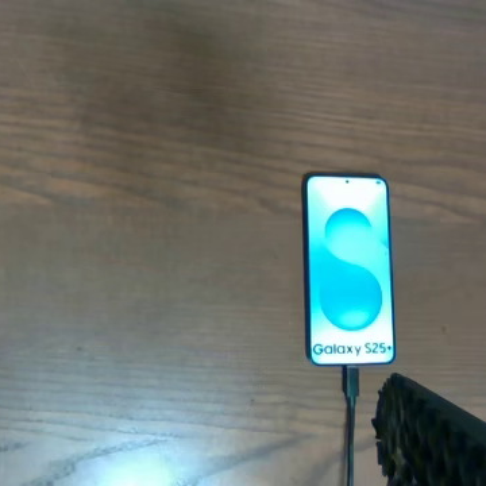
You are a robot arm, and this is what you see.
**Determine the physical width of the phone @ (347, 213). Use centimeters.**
7.4 centimeters

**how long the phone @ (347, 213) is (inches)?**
6.2 inches

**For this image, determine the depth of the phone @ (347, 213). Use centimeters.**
36.8 centimeters

